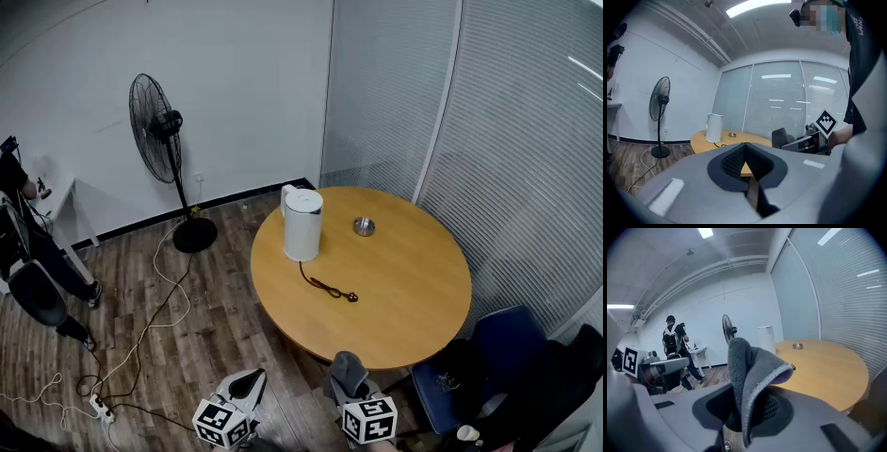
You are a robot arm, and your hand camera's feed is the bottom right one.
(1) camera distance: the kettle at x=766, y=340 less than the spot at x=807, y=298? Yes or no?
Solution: yes
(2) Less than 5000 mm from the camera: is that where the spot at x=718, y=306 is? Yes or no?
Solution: yes
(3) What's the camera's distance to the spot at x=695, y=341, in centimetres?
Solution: 213.2 cm
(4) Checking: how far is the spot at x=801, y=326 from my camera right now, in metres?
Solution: 1.099 m
